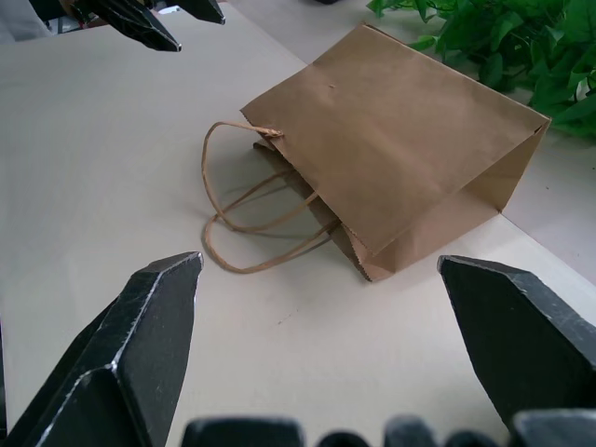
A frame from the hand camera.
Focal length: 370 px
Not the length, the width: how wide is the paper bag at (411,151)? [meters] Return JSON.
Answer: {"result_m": 0.151}
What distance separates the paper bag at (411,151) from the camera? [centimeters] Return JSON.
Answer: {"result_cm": 24.4}
